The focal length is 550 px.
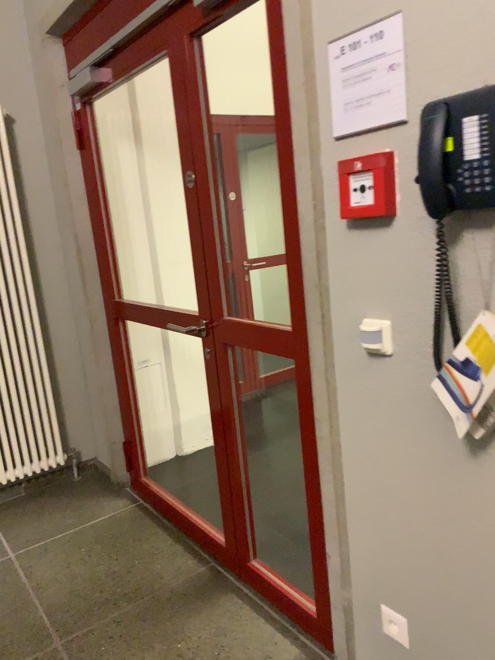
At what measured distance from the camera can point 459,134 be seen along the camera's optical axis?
0.96 metres

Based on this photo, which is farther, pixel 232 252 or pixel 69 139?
pixel 69 139

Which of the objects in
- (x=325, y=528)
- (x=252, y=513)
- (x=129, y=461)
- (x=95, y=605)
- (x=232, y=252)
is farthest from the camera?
(x=129, y=461)

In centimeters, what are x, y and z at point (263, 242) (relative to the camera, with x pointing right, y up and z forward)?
(14, 66, 451)

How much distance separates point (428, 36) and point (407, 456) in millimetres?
908

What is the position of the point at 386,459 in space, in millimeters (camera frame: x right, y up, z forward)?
(350, -339, 1360)

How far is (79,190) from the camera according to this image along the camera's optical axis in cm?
285

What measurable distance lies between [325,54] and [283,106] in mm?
179

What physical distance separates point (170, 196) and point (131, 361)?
3.26 ft

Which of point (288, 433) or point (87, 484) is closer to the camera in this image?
point (87, 484)

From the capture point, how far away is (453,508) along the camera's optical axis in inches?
47.9

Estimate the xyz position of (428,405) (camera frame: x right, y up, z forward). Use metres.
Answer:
(0.41, -0.18, 1.22)

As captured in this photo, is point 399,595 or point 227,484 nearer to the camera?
point 399,595

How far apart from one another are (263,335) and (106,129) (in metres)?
1.79

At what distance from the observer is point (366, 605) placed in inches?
60.0

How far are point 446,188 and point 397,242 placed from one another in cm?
24

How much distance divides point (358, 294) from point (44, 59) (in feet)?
7.73

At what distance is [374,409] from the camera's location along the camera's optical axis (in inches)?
53.8

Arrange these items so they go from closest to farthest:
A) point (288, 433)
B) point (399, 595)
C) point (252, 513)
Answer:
point (399, 595) < point (252, 513) < point (288, 433)

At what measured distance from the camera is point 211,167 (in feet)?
6.35

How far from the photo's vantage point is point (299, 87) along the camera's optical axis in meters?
1.34

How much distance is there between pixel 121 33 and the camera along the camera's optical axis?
2.11m

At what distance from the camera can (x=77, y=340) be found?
3.25 meters
